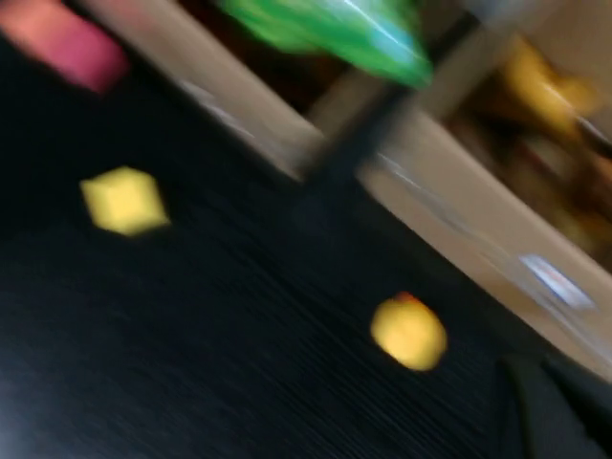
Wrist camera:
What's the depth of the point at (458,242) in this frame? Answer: It's 16.3 in away.
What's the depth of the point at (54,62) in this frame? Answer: It's 18.1 in away.
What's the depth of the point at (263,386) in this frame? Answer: It's 18.3 in away.
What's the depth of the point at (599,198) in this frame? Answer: It's 19.7 in away.
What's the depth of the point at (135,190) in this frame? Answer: It's 18.3 in away.
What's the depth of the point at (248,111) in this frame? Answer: It's 14.8 in away.
